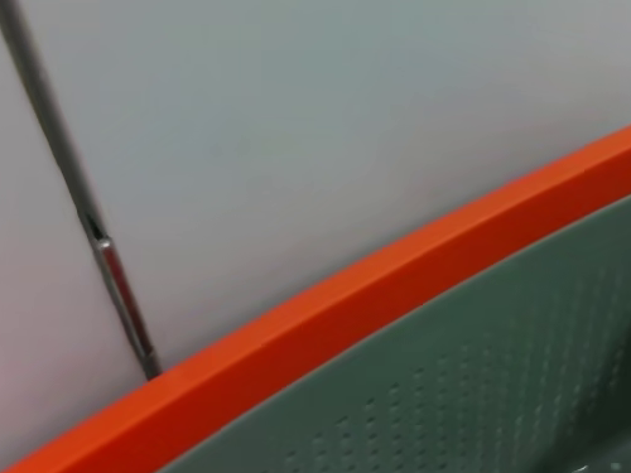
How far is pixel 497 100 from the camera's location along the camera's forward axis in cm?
24.9

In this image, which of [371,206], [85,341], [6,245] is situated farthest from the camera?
[371,206]

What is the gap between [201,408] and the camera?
0.648 feet

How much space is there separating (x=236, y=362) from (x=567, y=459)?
21.8 cm

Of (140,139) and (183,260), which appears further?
(183,260)

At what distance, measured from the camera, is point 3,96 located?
6.48 inches

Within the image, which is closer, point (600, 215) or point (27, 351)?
point (27, 351)

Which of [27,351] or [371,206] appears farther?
[371,206]

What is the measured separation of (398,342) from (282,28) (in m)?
0.10

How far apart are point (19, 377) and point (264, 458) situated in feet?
0.23

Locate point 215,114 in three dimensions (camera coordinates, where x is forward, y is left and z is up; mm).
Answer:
(194, 25, 31)

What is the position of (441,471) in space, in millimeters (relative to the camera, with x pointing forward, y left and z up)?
(297, -49, -91)

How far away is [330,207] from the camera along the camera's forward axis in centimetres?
23.2

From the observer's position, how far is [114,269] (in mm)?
203

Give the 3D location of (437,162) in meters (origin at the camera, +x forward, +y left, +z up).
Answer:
(0.248, -0.039, 0.024)

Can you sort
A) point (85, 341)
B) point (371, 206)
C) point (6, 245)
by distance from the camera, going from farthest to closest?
point (371, 206), point (85, 341), point (6, 245)

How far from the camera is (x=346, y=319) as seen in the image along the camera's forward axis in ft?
0.70

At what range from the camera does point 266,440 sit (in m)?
0.22

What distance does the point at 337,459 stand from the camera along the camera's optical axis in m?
0.25

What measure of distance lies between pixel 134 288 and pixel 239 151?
4.7cm

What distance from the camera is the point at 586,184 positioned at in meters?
0.24

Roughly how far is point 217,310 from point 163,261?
0.093 feet
